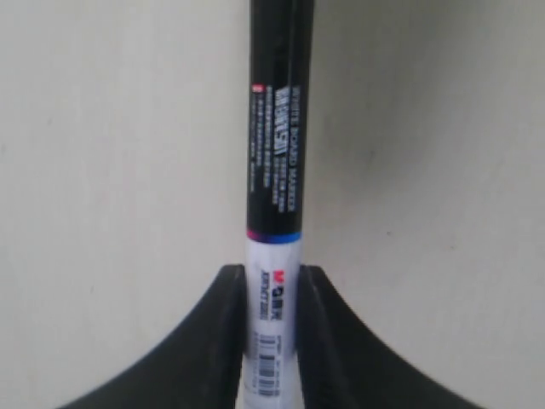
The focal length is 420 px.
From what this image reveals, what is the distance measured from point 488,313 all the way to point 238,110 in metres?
0.112

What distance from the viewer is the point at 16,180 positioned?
18.5 centimetres

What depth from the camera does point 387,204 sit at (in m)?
0.143

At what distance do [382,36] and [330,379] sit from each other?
0.096 m

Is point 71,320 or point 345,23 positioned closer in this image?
point 345,23

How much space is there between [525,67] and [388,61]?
0.119 feet

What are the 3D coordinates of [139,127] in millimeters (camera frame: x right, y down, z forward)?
(-49, -22, 158)

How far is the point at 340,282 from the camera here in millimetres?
160

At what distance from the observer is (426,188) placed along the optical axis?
137 mm

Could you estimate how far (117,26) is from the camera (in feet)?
0.475

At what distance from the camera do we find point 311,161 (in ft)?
0.473

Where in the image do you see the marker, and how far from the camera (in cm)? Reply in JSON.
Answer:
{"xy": [274, 153], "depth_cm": 9.6}

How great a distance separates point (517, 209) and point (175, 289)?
0.135 meters

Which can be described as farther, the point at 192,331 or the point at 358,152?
the point at 358,152

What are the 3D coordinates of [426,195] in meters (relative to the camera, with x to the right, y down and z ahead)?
(0.051, 0.003, 0.138)

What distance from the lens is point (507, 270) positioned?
0.460ft

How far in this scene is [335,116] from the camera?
0.446 feet

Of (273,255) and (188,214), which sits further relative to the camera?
(188,214)
